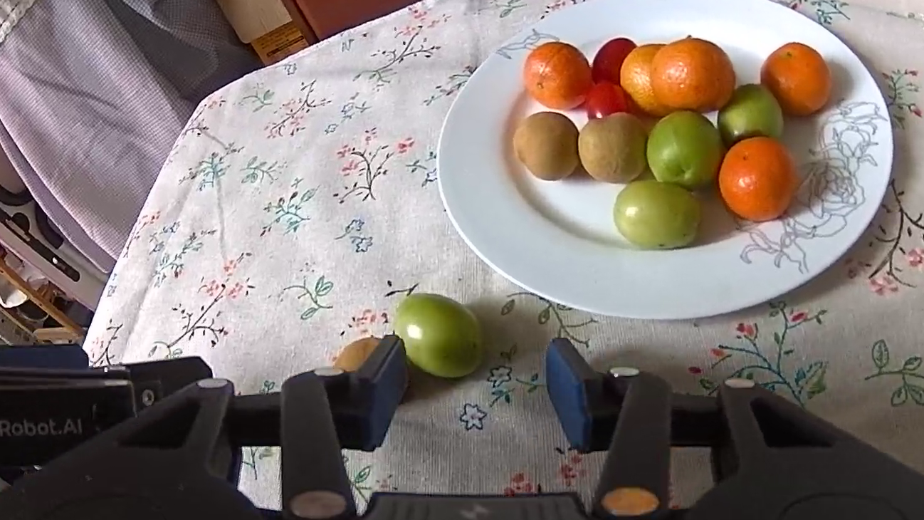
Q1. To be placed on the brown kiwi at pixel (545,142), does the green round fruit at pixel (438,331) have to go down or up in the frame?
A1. up

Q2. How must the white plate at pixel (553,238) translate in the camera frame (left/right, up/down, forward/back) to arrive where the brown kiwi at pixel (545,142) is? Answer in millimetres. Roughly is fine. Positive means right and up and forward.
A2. [-1, 37, 10]

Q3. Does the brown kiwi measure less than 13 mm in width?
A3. no

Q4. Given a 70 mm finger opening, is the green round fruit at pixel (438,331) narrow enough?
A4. yes

